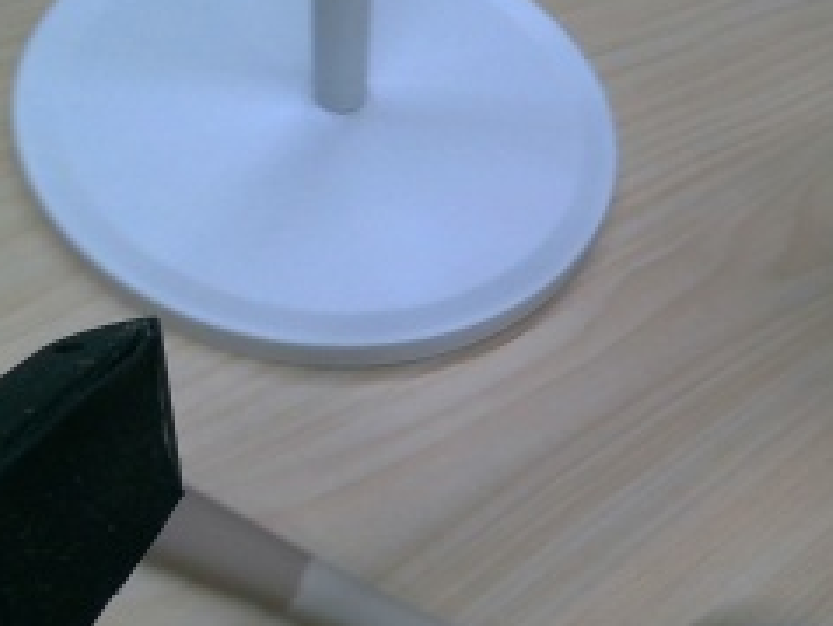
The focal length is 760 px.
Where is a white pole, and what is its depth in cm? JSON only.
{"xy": [348, 12], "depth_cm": 23.7}
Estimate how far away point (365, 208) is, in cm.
25.0
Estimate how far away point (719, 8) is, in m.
0.374
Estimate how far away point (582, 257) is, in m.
0.265
